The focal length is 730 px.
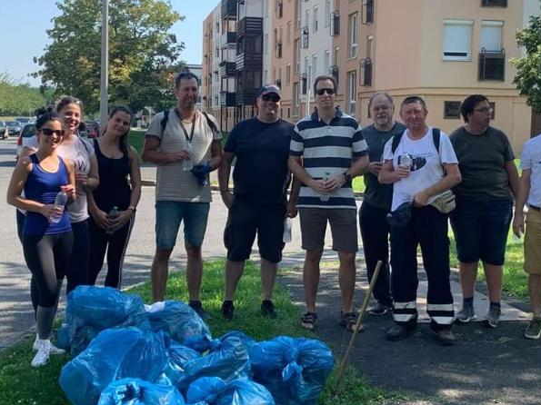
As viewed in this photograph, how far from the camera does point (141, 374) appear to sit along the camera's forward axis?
389cm

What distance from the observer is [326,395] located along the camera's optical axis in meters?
4.31

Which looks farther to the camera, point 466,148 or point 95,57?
point 95,57

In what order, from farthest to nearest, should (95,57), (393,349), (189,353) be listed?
(95,57), (393,349), (189,353)

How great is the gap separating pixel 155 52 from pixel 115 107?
3519 centimetres

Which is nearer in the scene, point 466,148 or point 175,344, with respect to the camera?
point 175,344

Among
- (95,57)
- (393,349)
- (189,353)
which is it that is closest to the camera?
(189,353)

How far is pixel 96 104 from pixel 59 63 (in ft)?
9.51

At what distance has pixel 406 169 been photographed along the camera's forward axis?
555cm

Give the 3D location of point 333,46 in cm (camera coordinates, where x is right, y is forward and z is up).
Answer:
(344, 3977, 855)

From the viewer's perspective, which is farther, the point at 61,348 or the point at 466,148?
the point at 466,148

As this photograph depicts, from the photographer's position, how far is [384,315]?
6507mm

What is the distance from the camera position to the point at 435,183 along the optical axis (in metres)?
5.51

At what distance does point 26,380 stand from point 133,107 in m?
35.4

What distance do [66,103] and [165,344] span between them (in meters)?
2.04

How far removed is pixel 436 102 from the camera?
30112mm

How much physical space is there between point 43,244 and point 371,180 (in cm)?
281

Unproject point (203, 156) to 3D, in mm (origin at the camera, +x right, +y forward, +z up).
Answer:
(-553, 5991, 377)

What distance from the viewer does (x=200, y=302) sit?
6255 millimetres

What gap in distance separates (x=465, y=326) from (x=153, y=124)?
3109 millimetres

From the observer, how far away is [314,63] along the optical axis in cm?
4370

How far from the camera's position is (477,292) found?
7.44 m

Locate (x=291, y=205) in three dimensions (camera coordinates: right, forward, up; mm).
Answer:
(176, 6087, -27)
